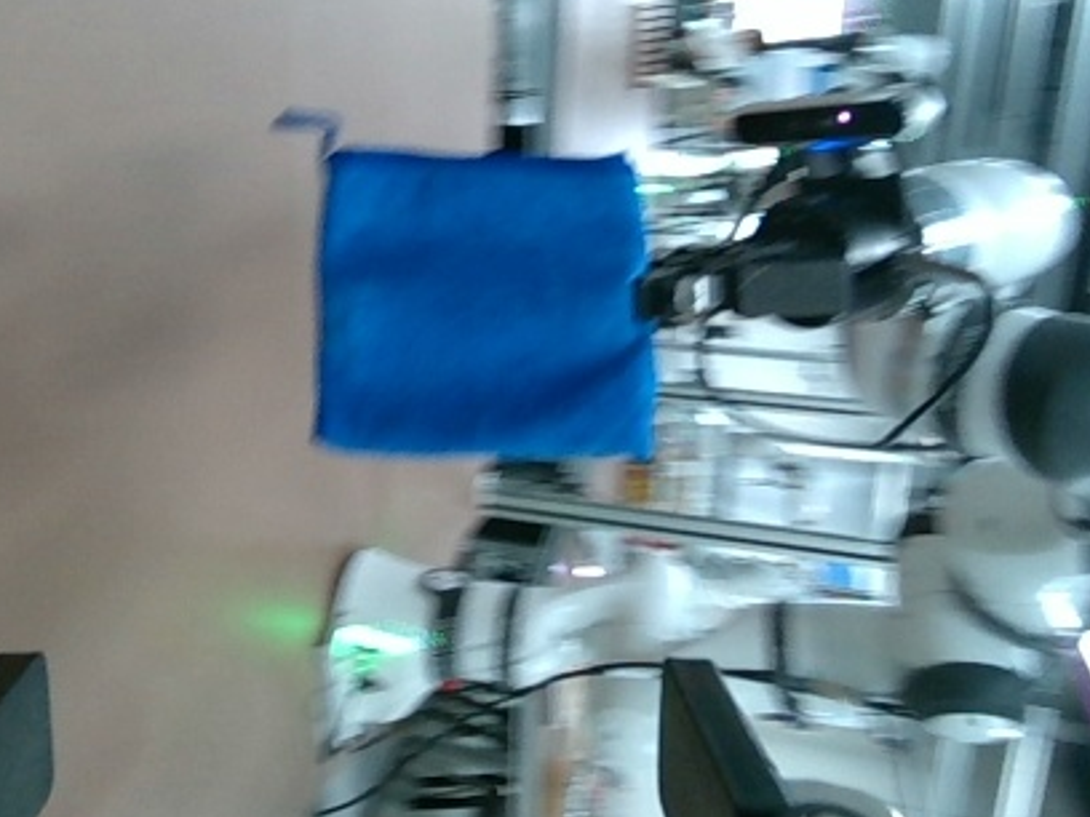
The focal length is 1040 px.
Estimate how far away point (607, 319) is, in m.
0.523
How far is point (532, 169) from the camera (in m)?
0.535
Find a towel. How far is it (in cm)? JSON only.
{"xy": [484, 332], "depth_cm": 51.7}
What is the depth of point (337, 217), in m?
0.516
